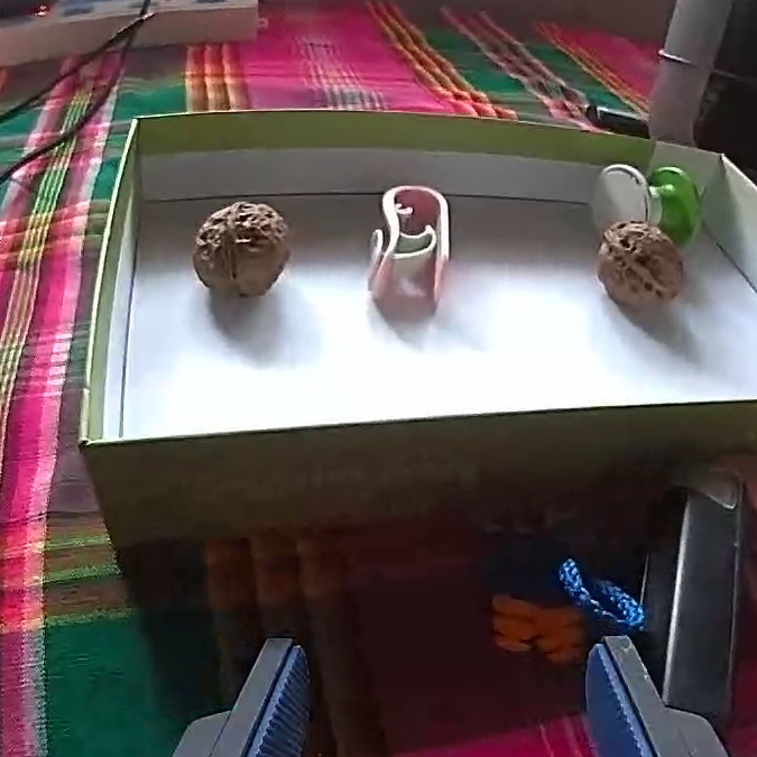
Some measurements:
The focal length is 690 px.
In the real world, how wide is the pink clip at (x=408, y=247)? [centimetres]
2 cm
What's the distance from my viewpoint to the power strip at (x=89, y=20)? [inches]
12 in
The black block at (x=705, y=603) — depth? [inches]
5 in
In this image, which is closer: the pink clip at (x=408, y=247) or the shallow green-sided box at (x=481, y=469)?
the shallow green-sided box
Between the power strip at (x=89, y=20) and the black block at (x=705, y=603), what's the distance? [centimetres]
42 cm
